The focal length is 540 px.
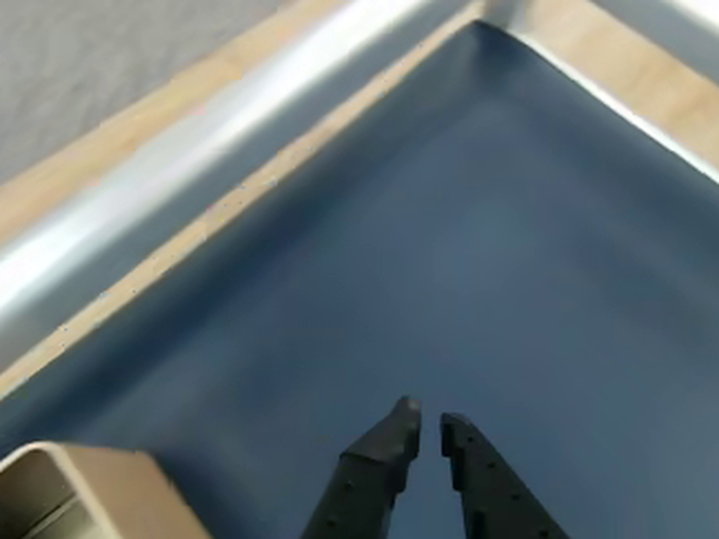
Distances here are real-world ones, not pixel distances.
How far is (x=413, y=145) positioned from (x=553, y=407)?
17.8 cm

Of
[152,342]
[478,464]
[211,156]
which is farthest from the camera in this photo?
[152,342]

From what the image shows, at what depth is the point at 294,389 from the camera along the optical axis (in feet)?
0.939

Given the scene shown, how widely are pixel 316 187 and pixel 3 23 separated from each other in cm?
134.3

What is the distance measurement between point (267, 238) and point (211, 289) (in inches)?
1.66

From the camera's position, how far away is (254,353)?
0.294 metres

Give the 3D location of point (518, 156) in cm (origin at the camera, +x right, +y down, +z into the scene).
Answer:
(10.0, -7.1, 34.0)

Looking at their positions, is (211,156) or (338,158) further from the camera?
(338,158)

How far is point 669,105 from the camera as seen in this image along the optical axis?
1.186 m

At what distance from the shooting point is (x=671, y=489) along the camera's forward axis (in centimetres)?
25.8

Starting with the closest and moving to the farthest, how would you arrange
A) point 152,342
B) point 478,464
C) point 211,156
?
point 478,464, point 211,156, point 152,342

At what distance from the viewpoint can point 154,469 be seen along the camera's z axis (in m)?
0.256

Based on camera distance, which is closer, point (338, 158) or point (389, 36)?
point (389, 36)

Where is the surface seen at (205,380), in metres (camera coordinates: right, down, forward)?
(-0.079, 0.058, 0.289)

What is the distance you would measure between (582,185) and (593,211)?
1.9 centimetres

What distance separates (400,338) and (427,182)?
10.1cm

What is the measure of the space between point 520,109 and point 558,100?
0.086 feet

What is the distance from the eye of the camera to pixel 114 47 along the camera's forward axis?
4.174ft

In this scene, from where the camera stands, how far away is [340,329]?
0.299 meters

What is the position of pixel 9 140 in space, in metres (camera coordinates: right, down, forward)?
(-0.710, -0.260, 1.189)

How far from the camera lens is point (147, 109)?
121.2cm

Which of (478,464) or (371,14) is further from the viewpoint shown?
(371,14)

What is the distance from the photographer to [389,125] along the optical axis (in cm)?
34.9
